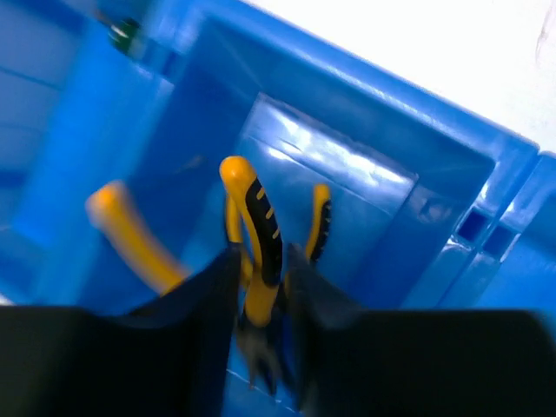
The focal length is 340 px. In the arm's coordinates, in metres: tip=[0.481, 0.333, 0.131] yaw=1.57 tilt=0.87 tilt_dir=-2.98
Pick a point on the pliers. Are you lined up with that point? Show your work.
Pliers: at (259, 321)
Going straight down, the gripper lands at: (263, 251)
Gap right in the picture ≈ -0.002 m
Gap up in the picture ≈ -0.031 m
Picture right, in the arm's axes = (cos(yaw), sin(yaw)) = (cos(1.57), sin(1.57)) = (0.001, 1.000)
Picture up, in the arm's axes = (-sin(yaw), cos(yaw)) = (-1.000, 0.001)
Move = gap right × picture right + gap up × picture up = -0.002 × (0.001, 1.000) + (-0.031) × (-1.000, 0.001) = (0.031, -0.002) m
New position = tip + move = (0.481, 0.333) + (0.031, -0.002) = (0.512, 0.331) m
Distance to move = √(0.031² + (-0.002)²) = 0.031 m
Lined up (within 0.02 m)? 0.031 ≥ 0.02, so no
